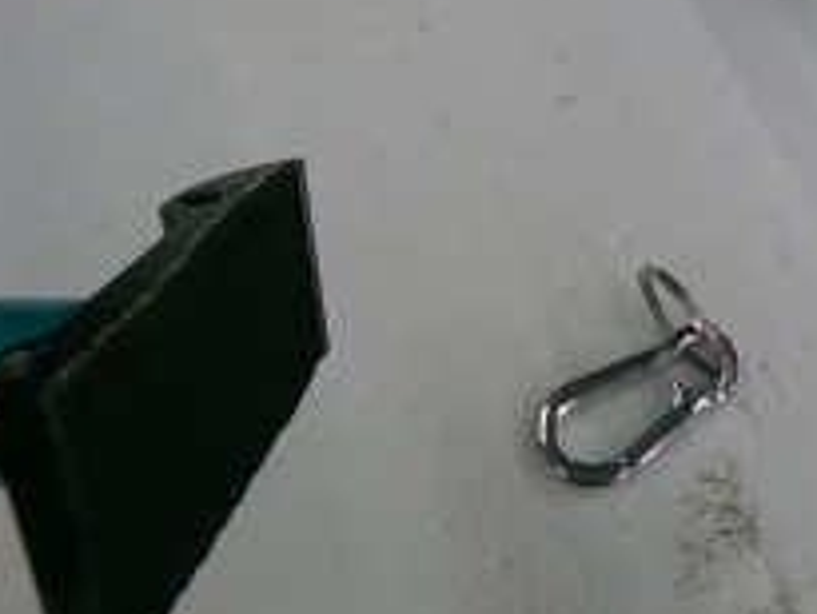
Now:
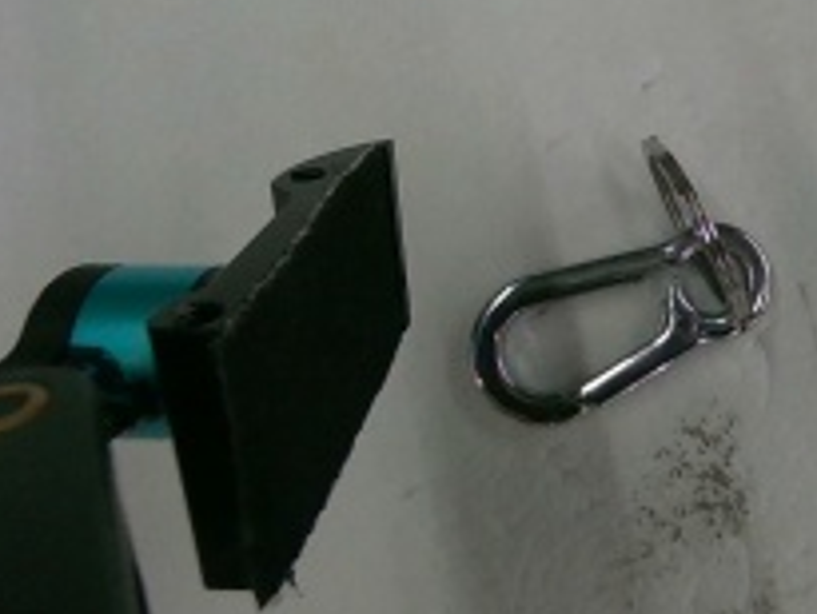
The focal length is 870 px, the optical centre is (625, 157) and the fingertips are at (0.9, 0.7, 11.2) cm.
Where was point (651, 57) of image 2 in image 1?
[628, 220]
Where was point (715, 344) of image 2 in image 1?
[709, 411]
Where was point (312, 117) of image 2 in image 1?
[390, 295]
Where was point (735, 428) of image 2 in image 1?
[736, 471]
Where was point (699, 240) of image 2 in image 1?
[693, 331]
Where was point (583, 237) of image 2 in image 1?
[603, 350]
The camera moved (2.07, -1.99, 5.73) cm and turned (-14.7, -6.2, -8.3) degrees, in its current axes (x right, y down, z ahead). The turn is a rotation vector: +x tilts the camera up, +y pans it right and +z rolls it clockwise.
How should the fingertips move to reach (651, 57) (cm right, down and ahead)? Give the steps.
Same point in image 1: (628, 220)
Lens distortion: small
With the camera's turn undone = (628, 220) rotated by (14.7, 6.2, 8.3) degrees = (731, 2)
Parallax in x = 731 - 651 = 80 px
Pixels from centre = 731 - 625 = 106 px
Depth = (focal length × move right - pixels from centre × move ahead) / parallax = (870 × 2.07 - 106 × 5.73) / 80 = (1800.9 - 607.38) / 80 = 1193.52 / 80 = 14.9 cm
Right of the camera = (x - centre x) × depth / focal length = (651 - 625) × 14.9 / 870 = 0.4 cm
Down from the camera = (y - centre y) × depth / focal length = (57 - 157) × 14.9 / 870 = -1.7 cm
From the fingertips = (right, down, depth) - fingertips = (0.4, -1.7, 14.9) - (0.9, 0.7, 11.2) = (-0.5, -2.4, 3.7) cm
Between the fingers? no
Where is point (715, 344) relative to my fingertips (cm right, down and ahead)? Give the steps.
Same point in image 1: (709, 411)
Lens distortion: small
With the camera's turn undone = (709, 411) rotated by (14.7, 6.2, 8.3) degrees = (779, 199)
Parallax in y = 199 - 344 = -145 px
Pixels from centre = 199 - 157 = 42 px
Depth = (focal length × move down - pixels from centre × move ahead) / parallax = (870 × (-1.99) - 42 × 5.73) / (-145) = (-1731.3 - 240.66) / (-145) = -1971.96 / (-145) = 13.6 cm
Right of the camera = (x - centre x) × depth / focal length = (715 - 625) × 13.6 / 870 = 1.4 cm
Down from the camera = (y - centre y) × depth / focal length = (344 - 157) × 13.6 / 870 = 2.9 cm
From the fingertips = (right, down, depth) - fingertips = (1.4, 2.9, 13.6) - (0.9, 0.7, 11.2) = (0.5, 2.2, 2.4) cm
Between the fingers? no
